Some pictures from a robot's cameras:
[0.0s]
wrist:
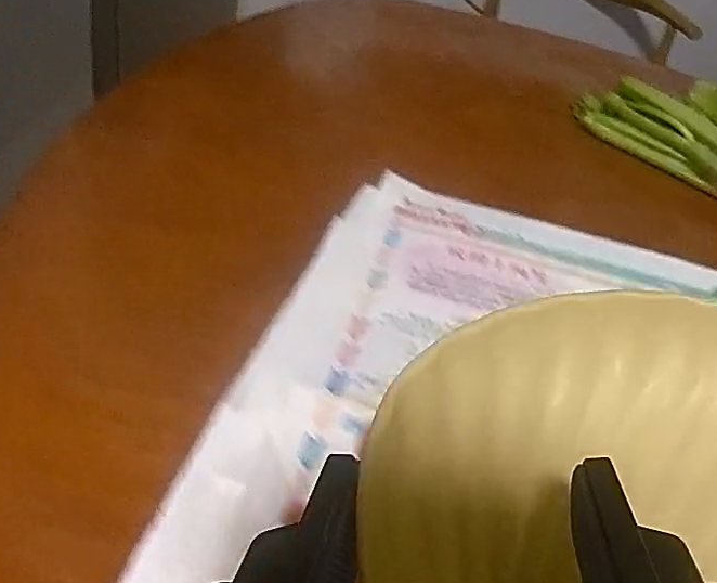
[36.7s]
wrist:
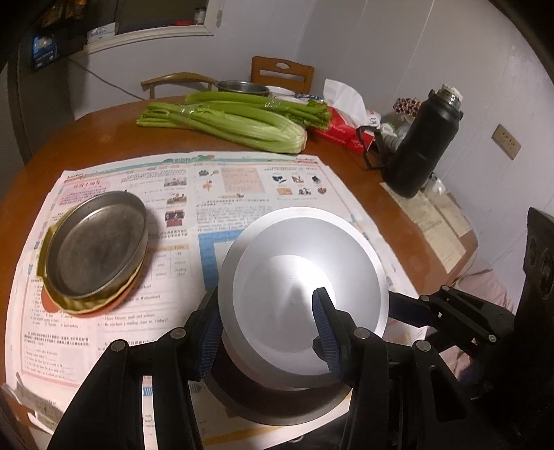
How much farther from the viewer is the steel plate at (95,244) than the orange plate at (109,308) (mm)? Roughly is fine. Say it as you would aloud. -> thirty-two millimetres
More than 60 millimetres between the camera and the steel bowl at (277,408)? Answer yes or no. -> yes
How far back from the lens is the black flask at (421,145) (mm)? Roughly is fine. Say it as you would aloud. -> three hundred forty-seven millimetres
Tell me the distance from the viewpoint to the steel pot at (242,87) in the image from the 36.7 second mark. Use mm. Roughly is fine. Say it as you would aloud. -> five hundred sixty millimetres
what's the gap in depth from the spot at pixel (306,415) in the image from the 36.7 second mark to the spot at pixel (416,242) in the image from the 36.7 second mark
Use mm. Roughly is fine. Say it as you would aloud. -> two hundred thirty-two millimetres
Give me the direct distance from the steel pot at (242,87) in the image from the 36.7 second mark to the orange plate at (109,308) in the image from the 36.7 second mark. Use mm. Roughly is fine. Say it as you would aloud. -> six hundred eighty-nine millimetres
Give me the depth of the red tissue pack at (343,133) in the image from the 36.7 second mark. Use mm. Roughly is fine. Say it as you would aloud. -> four hundred eighty-one millimetres
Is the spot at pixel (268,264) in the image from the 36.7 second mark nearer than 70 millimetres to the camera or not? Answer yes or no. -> no
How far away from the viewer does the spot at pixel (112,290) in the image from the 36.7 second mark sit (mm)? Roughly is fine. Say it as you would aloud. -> one hundred forty-one millimetres
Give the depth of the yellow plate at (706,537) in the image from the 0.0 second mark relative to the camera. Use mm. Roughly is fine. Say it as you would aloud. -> one hundred forty-eight millimetres
